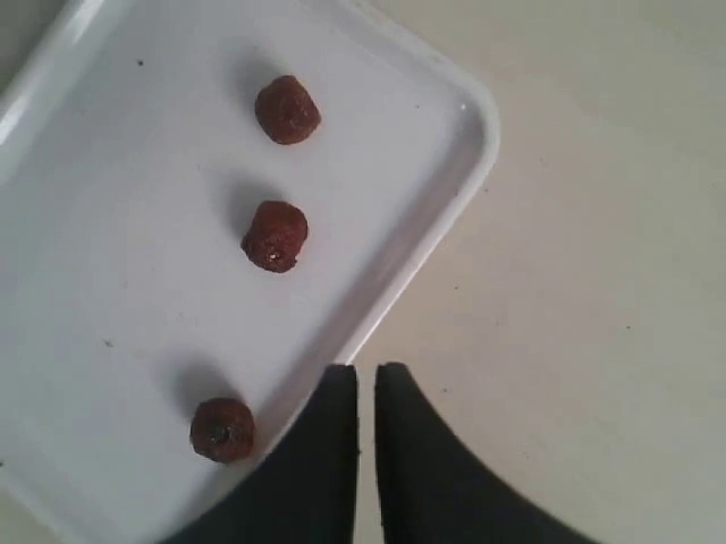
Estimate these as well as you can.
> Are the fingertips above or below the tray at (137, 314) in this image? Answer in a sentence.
The fingertips appear below the tray at (137, 314) in the image.
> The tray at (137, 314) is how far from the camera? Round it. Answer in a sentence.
The camera is 25 cm from the tray at (137, 314).
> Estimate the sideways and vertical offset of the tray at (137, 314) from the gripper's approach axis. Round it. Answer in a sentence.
To center the tray at (137, 314) on the tool axis, the gripper moves 10 cm left and 4 cm down.
